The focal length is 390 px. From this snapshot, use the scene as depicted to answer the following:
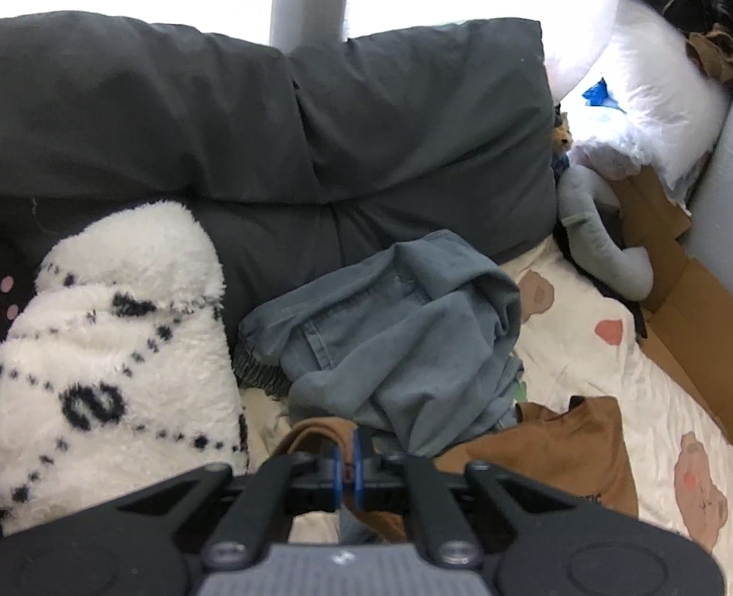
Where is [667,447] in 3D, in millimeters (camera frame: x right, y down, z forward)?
(535, 237, 496)

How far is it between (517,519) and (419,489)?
0.080 feet

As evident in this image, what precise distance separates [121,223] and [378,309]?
0.999ft

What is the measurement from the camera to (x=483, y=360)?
1.436 feet

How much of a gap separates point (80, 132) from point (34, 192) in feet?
0.24

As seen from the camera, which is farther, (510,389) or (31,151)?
(510,389)

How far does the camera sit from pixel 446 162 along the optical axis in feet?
1.70

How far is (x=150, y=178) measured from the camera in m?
0.35

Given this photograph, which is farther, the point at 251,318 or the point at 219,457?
the point at 251,318

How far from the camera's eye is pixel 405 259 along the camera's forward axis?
47.3 centimetres

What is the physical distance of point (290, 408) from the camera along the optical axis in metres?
0.42

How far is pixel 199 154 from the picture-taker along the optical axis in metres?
0.36

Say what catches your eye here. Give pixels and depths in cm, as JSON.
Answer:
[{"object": "fluffy white cushion", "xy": [109, 353], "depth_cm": 23.6}, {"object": "grey neck pillow", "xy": [595, 247], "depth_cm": 64.2}]

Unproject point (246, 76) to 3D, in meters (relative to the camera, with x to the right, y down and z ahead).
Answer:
(-0.124, -0.245, 0.363)

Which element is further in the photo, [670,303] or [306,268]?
[670,303]

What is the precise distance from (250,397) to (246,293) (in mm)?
128

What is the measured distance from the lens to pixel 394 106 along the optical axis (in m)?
0.46

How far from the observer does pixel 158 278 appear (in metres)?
0.28
